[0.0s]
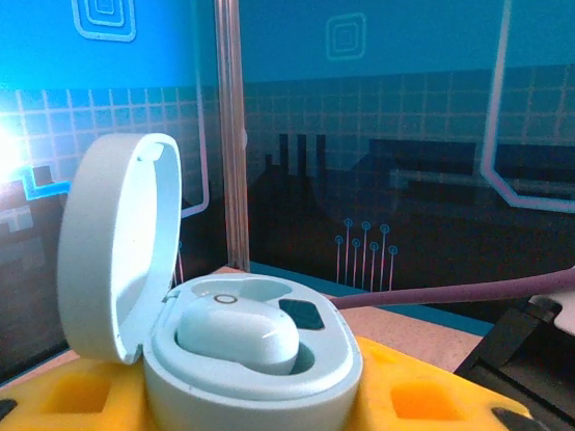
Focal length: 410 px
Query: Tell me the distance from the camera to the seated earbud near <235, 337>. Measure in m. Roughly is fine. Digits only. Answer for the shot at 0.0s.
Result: 0.07
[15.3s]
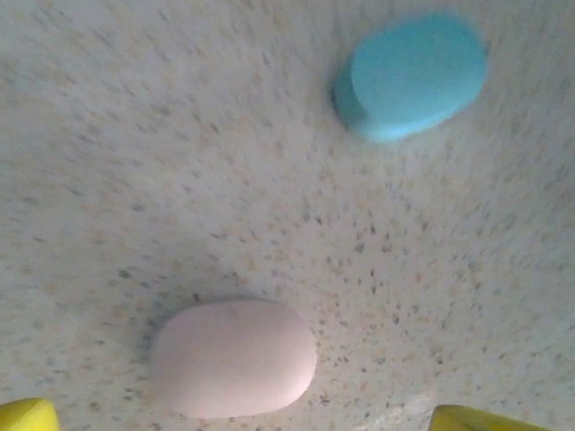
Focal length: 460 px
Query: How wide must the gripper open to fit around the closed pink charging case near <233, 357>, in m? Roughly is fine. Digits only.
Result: 0.04
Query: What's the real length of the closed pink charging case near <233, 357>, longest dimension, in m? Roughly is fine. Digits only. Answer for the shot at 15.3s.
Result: 0.06
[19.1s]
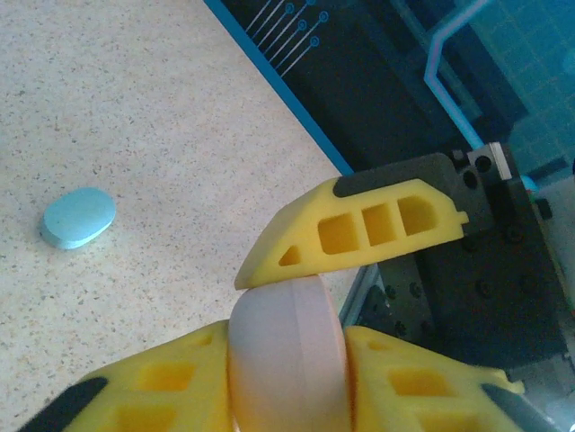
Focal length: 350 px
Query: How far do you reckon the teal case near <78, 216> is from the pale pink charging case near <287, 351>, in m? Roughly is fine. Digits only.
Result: 0.28
